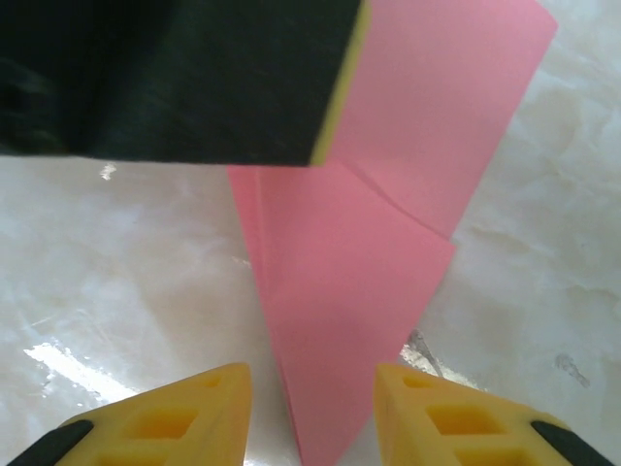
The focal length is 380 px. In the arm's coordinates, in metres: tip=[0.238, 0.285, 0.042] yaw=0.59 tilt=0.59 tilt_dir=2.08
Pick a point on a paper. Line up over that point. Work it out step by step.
Paper: at (350, 249)
Where the gripper would land: (307, 359)
Offset right in the image: about 0.014 m
Offset up in the image: about 0.035 m
Image right, in the arm's axes = (cos(yaw), sin(yaw)) = (cos(0.59), sin(0.59)) = (0.831, 0.556)
Image up, in the arm's axes = (-sin(yaw), cos(yaw)) = (-0.556, 0.831)
Move = offset right * image right + offset up * image up = 0.014 * (0.831, 0.556) + 0.035 * (-0.556, 0.831) = (-0.008, 0.037) m
New position = tip + move = (0.238, 0.285) + (-0.008, 0.037) = (0.230, 0.322) m
Length of the move = sqrt((-0.008)^2 + 0.037^2) = 0.038 m
Already lined up (within 0.02 m)? 0.038 >= 0.02, so no
